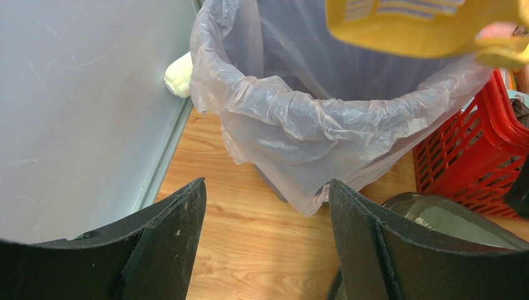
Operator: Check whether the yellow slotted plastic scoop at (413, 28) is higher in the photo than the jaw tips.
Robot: Yes
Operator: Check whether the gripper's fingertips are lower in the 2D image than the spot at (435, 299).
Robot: No
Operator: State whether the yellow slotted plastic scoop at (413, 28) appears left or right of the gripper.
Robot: Right
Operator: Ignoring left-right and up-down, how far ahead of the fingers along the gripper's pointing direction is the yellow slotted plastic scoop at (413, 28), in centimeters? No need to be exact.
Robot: 14 cm
